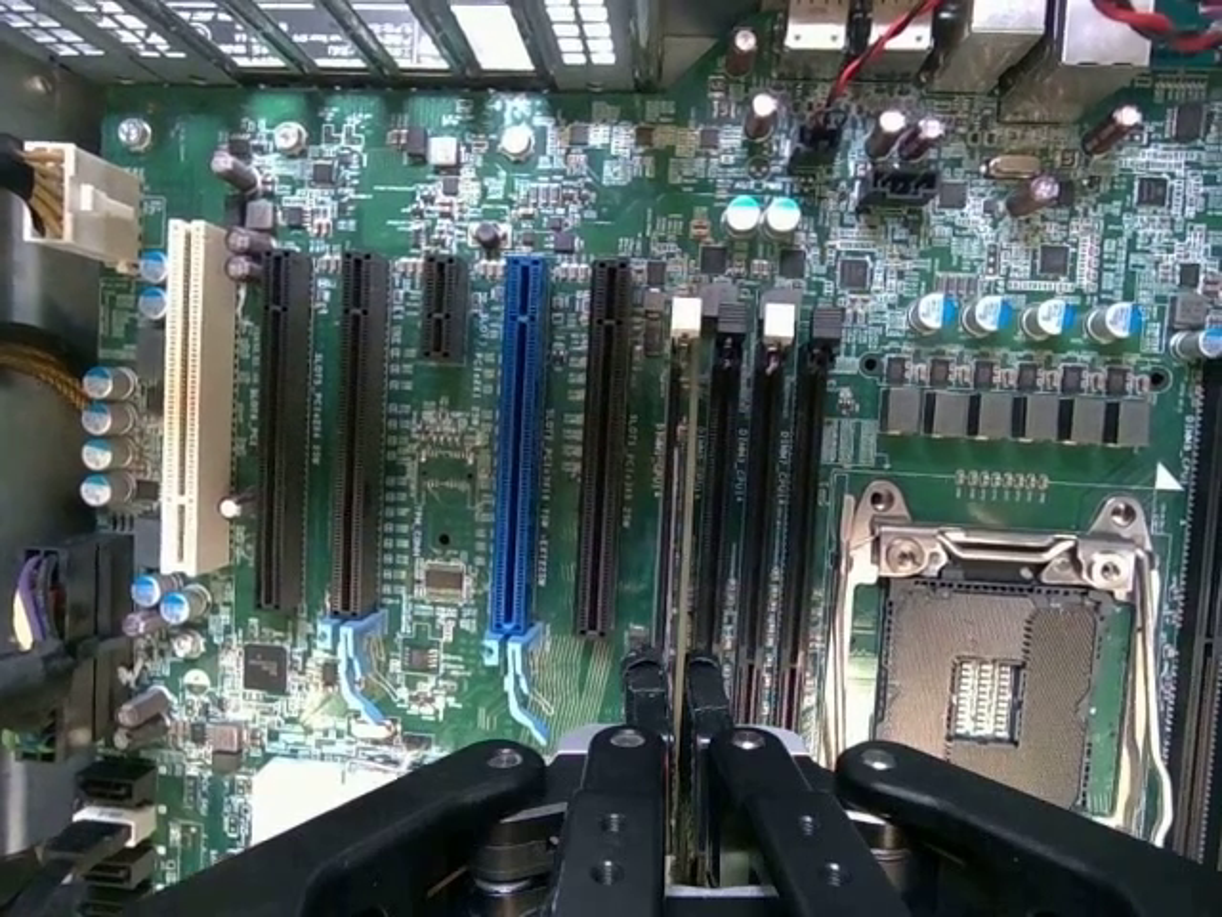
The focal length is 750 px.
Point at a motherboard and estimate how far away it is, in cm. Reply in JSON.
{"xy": [569, 381], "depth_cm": 18.7}
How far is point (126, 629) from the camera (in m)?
0.187
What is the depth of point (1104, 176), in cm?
17.4
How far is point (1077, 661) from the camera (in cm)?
17.8
